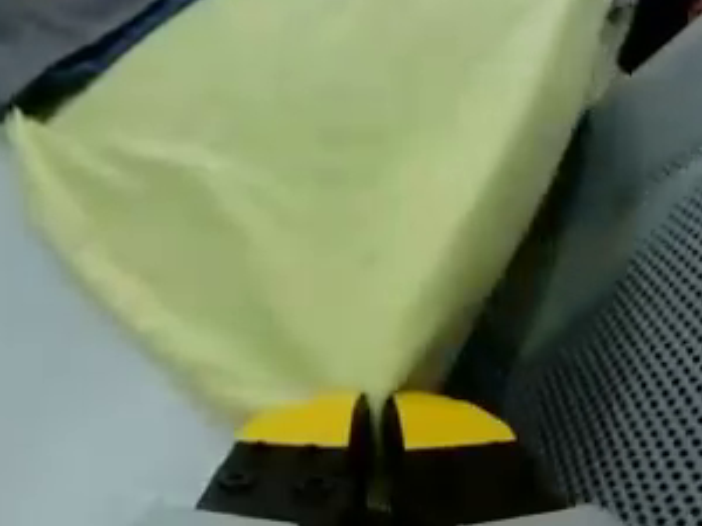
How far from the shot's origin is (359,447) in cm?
9.8

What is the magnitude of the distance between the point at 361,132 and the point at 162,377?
0.122m

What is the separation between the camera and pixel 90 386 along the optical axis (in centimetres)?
14.8

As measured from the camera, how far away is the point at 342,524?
7.1 centimetres

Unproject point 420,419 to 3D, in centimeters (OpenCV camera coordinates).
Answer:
(1.4, 3.3, 10.1)

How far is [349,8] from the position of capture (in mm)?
244

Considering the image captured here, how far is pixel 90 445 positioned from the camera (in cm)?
13.9

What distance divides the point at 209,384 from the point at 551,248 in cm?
12.9

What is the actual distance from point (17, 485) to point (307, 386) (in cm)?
11.0

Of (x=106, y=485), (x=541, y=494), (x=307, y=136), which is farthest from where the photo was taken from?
(x=307, y=136)

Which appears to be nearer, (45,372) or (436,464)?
(436,464)

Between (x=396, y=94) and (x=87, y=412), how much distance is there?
0.586 feet

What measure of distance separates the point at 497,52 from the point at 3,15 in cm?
33.0

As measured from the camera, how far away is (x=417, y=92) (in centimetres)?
21.1

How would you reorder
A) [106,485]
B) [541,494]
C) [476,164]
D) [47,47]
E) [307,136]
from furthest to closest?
[47,47] → [307,136] → [476,164] → [106,485] → [541,494]

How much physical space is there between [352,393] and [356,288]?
44mm

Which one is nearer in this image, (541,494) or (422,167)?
(541,494)

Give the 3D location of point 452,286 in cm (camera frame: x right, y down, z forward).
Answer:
(2.9, 0.7, 13.9)

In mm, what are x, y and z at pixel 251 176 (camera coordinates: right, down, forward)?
(-38, -33, 186)

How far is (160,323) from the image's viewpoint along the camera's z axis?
157 mm

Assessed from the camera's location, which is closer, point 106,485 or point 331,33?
point 106,485

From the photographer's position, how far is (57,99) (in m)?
0.211

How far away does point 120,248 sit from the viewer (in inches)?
6.76
